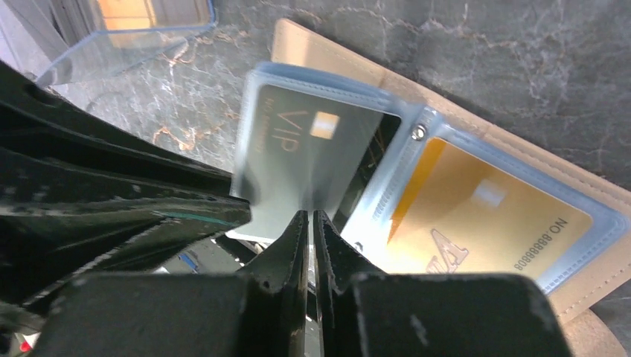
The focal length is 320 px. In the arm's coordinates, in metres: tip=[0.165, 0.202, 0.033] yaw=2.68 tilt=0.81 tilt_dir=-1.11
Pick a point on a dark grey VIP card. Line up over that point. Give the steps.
Dark grey VIP card: pixel (312, 149)
Going straight down, the gripper lands at: (342, 197)
Error right in the image ≈ 0.007 m, after correcting for the viewing angle (in raw pixels, the point is left of the landing spot)
Error up in the image ≈ 0.036 m
Image right, in the arm's axes = (cos(yaw), sin(yaw)) = (cos(2.68), sin(2.68)) = (-0.895, 0.445)
Image up, in the arm's axes = (-sin(yaw), cos(yaw)) = (-0.445, -0.895)
Move = error right × image right + error up × image up = 0.007 × (-0.895, 0.445) + 0.036 × (-0.445, -0.895) = (-0.022, -0.029) m
Target = tip + move = (0.165, 0.202) + (-0.022, -0.029) = (0.143, 0.173) m
Length of the move = √((-0.022)² + (-0.029)²) = 0.036 m
Lined up already (within 0.02 m)? 0.036 ≥ 0.02, so no
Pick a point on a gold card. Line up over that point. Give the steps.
Gold card: pixel (476, 216)
Going straight down, the gripper lands at: (342, 197)
Error right in the image ≈ 0.064 m
Error up in the image ≈ 0.016 m, after correcting for the viewing angle (in raw pixels, the point is below the landing spot)
Image right, in the arm's axes = (cos(yaw), sin(yaw)) = (cos(2.68), sin(2.68)) = (-0.895, 0.445)
Image up, in the arm's axes = (-sin(yaw), cos(yaw)) = (-0.445, -0.895)
Move = error right × image right + error up × image up = 0.064 × (-0.895, 0.445) + 0.016 × (-0.445, -0.895) = (-0.064, 0.014) m
Target = tip + move = (0.165, 0.202) + (-0.064, 0.014) = (0.101, 0.216) m
Length of the move = √((-0.064)² + 0.014²) = 0.066 m
Lined up already (within 0.02 m)? 0.066 ≥ 0.02, so no
